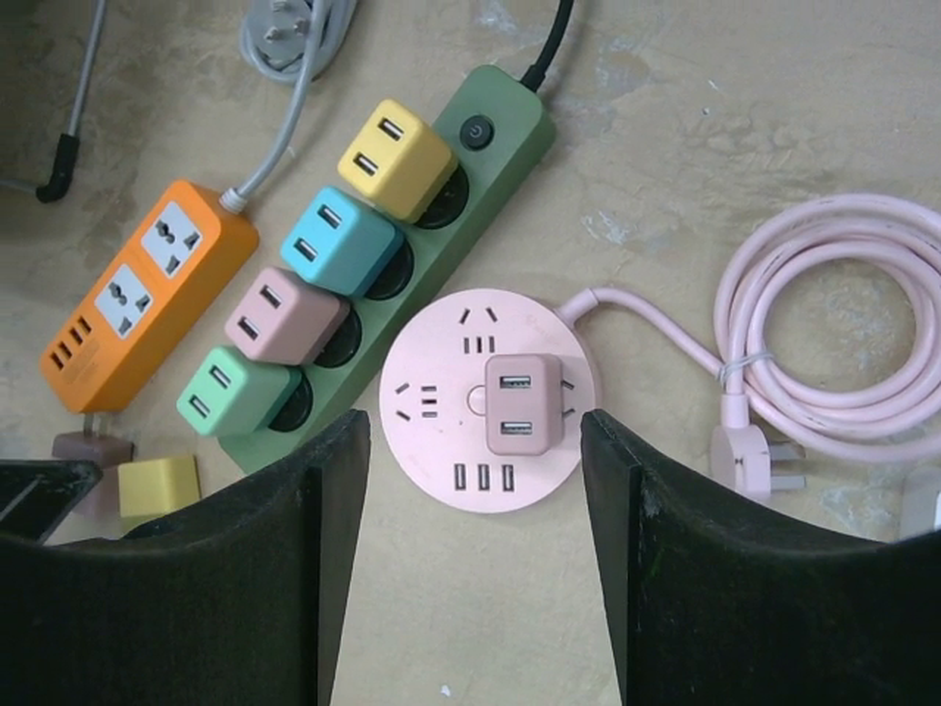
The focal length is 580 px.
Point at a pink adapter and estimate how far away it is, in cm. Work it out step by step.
Pixel: (519, 408)
Endpoints: (523, 355), (523, 455)
Size in pixels = 455 - 355 = 100 px
True size: about 3.9 cm
Distance = focal length * true size / size in pixels = 580 * 3.9 / 100 = 22.6 cm
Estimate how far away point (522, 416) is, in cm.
22.6
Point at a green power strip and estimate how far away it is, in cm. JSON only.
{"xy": [500, 125], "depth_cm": 27.7}
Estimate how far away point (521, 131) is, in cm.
27.4
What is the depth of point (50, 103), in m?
0.398
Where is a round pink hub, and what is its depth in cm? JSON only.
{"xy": [419, 405], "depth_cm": 28.7}
